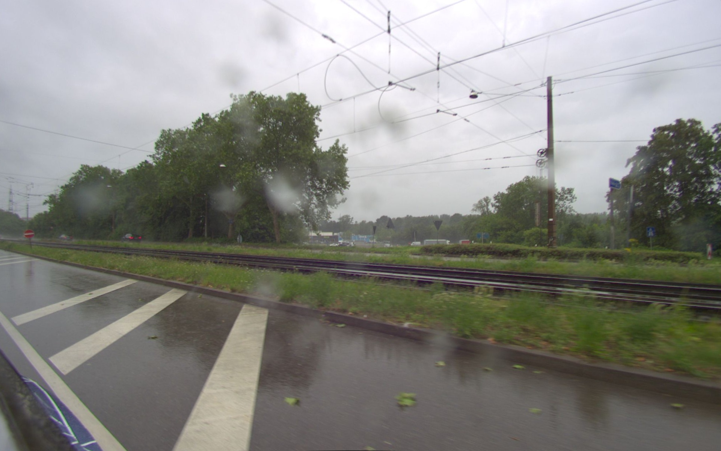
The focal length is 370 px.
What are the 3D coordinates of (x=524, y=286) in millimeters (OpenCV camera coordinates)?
(4130, 1479, 9121)

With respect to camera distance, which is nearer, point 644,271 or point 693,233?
point 644,271

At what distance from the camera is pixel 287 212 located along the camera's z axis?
160 ft

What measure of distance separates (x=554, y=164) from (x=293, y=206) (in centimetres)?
3910

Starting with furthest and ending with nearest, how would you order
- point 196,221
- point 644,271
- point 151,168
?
point 196,221 → point 151,168 → point 644,271

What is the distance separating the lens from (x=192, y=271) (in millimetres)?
11144

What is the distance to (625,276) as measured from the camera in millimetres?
10637

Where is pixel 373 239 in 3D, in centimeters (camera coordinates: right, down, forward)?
(239, 199, 4885)

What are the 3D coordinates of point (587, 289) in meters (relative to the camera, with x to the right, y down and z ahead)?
(5.58, 1.52, 8.99)

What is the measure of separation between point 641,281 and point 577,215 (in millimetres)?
63003

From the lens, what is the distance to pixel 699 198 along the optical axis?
34.2 m

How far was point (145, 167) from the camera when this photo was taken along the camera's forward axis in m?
58.7

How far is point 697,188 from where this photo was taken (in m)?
30.5

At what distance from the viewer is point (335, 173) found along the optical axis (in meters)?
46.8

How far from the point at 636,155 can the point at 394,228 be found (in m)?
25.2

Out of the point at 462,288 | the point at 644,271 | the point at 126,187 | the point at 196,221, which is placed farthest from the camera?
the point at 126,187

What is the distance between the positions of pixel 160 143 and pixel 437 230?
46.6 meters

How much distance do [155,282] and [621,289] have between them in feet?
41.3

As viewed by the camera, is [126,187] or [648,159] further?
[126,187]

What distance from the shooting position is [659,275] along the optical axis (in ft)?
33.4

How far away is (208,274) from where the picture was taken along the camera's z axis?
32.8 ft

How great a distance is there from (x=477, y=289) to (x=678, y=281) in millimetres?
5321

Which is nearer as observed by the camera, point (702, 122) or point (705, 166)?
point (705, 166)
